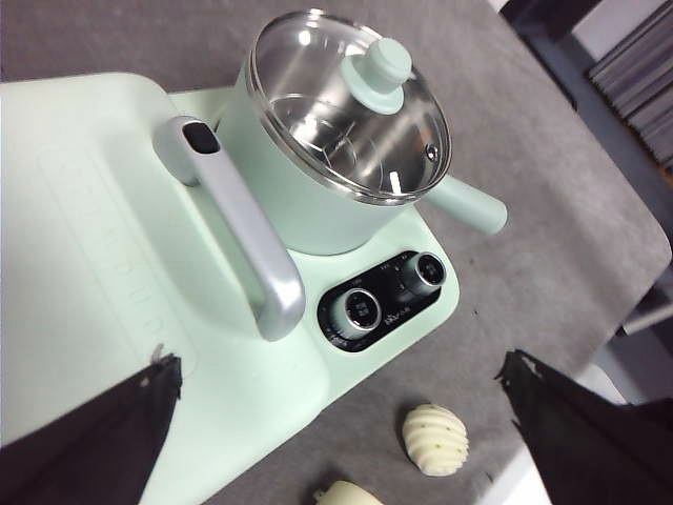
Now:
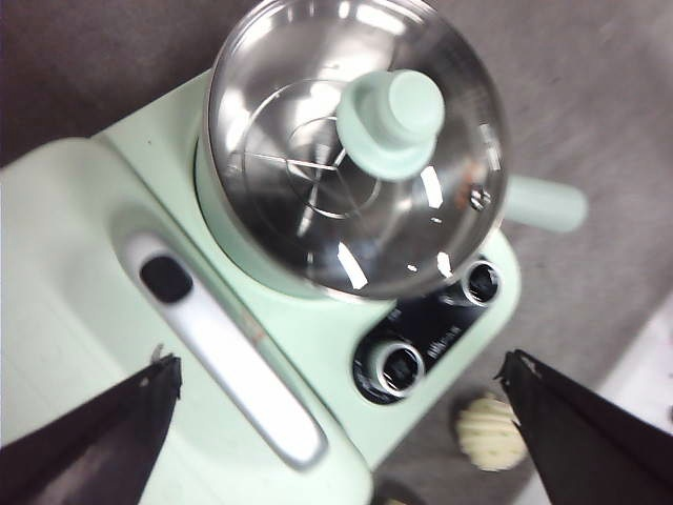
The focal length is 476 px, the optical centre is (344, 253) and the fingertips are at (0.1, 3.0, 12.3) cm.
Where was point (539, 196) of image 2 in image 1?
[468, 196]
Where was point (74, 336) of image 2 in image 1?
[104, 183]
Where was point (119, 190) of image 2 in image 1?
[164, 110]
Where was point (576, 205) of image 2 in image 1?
[497, 209]
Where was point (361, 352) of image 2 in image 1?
[326, 301]
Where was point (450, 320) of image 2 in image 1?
[402, 302]
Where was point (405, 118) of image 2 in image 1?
[390, 57]
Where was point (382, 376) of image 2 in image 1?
[345, 312]
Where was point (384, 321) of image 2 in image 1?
[347, 283]
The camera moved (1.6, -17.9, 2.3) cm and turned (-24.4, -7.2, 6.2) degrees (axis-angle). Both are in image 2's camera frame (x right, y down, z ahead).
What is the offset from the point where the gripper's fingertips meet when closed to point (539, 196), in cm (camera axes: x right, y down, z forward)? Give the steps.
Match in image 1: (468, 196)
Lens distortion: small
With the camera's turn undone = (468, 196) rotated by (24.4, 7.2, -6.2) degrees = (542, -65)
Shift in y = -65 - 196 = -261 px
Pixels from centre = -65 - 253 = -318 px
Depth = (focal length * move down - pixels from centre * move ahead) / shift = (476 * (-17.9) - (-318) * 2.3) / (-261) = (-8520.4 - (-731.4)) / (-261) = -7789 / (-261) = 29.8 cm
Right of the camera = (x - centre x) * depth / focal length = (539 - 344) * 29.8 / 476 = 12.2 cm
Down from the camera = (y - centre y) * depth / focal length = (196 - 253) * 29.8 / 476 = -3.6 cm
From the fingertips = (right, down, depth) - fingertips = (12.2, -3.6, 29.8) - (0.1, 3.0, 12.3) = (12.1, -6.6, 17.5) cm
Is that point where the fingertips would close? no
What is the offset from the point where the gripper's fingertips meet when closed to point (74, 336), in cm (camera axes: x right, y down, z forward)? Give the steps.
Match in image 1: (104, 183)
Lens distortion: small
With the camera's turn undone = (104, 183) rotated by (24.4, 7.2, -6.2) degrees = (127, -13)
Shift in y = -13 - 336 = -349 px
Pixels from centre = -13 - 253 = -266 px
Depth = (focal length * move down - pixels from centre * move ahead) / shift = (476 * (-17.9) - (-266) * 2.3) / (-349) = (-8520.4 - (-611.8)) / (-349) = -7908.6 / (-349) = 22.7 cm
Right of the camera = (x - centre x) * depth / focal length = (74 - 344) * 22.7 / 476 = -12.9 cm
Down from the camera = (y - centre y) * depth / focal length = (336 - 253) * 22.7 / 476 = 4.0 cm
From the fingertips = (right, down, depth) - fingertips = (-12.9, 4.0, 22.7) - (0.1, 3.0, 12.3) = (-13.0, 1.0, 10.4) cm
Is that point where the fingertips would close? no
